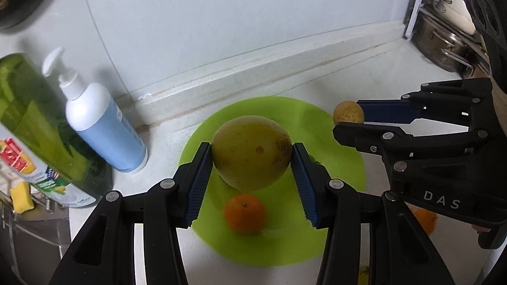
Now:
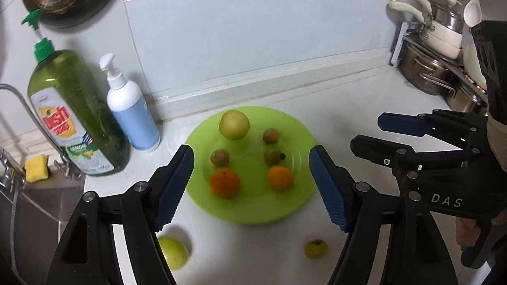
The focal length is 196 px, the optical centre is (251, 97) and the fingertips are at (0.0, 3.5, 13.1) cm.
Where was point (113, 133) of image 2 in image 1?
[85, 154]
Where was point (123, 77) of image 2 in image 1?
[82, 80]
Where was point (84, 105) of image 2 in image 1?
[38, 129]
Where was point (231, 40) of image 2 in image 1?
[230, 10]
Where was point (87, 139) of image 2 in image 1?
[52, 174]
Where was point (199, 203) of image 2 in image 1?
[207, 240]
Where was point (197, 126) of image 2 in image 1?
[197, 128]
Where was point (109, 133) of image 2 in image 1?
[79, 155]
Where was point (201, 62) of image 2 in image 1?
[191, 42]
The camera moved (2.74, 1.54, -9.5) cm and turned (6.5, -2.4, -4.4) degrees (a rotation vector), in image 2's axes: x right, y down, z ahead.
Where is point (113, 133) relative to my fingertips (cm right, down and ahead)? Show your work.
In image 1: (85, 154)
Lens distortion: too large to triangulate
Depth ≈ 26.1 cm
Right of the camera ≈ -22.7 cm
Down from the camera ≈ 6.0 cm
Offset = (right, down, depth) - fingertips = (-22.7, 6.0, 26.1) - (0.0, 3.5, 13.1) = (-22.7, 2.5, 13.0) cm
Would the fingertips close on that exact spot? no
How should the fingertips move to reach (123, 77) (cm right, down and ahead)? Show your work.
In image 1: (82, 80)
Lens distortion: too large to triangulate
Depth ≈ 24.4 cm
Right of the camera ≈ -18.9 cm
Down from the camera ≈ -2.9 cm
Offset = (right, down, depth) - fingertips = (-18.9, -2.9, 24.4) - (0.0, 3.5, 13.1) = (-18.9, -6.4, 11.3) cm
Would the fingertips close on that exact spot? no
